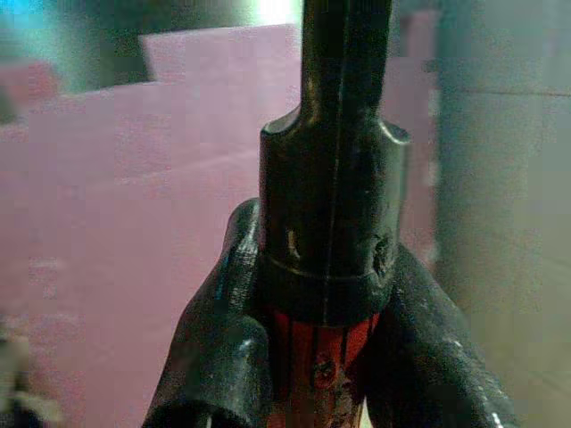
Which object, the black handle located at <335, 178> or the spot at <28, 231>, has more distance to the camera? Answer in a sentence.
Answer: Looking at the black handle located at <335, 178> and the spot at <28, 231>, the one further back is the spot at <28, 231>.
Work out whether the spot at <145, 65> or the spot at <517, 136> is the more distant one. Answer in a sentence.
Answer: In terms of distance to the camera, between the spot at <145, 65> and the spot at <517, 136> the larger belongs to the spot at <517, 136>.
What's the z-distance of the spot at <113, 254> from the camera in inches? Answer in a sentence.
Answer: The distance from the camera to the spot at <113, 254> is 14.1 in.
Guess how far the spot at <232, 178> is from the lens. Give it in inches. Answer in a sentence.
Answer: Along the camera's viewing axis, the spot at <232, 178> is 15.2 in out.
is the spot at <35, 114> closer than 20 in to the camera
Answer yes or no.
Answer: Yes
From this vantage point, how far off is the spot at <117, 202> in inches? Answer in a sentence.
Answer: The distance from the camera to the spot at <117, 202> is 13.6 in.
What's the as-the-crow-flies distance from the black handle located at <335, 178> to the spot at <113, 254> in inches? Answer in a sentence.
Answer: The estimated distance from the spot at <113, 254> to the black handle located at <335, 178> is 14.0 in.
